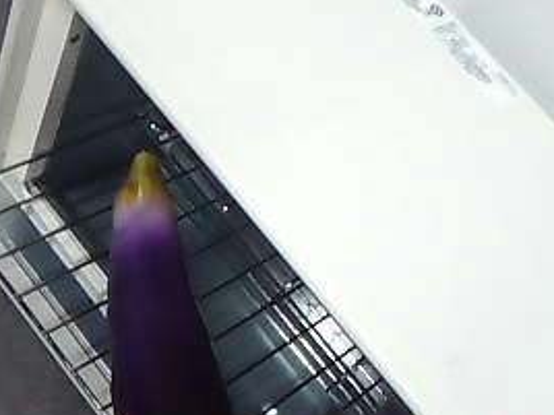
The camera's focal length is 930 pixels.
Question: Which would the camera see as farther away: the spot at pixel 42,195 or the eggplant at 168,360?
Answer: The spot at pixel 42,195

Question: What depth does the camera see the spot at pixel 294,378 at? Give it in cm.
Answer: 55.8 centimeters

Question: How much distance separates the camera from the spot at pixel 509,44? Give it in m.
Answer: 0.809 meters

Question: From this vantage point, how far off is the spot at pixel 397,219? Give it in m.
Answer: 0.410 meters

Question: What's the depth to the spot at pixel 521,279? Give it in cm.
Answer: 41.7 centimeters

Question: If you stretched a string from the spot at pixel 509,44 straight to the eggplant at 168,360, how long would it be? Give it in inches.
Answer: 20.3 inches

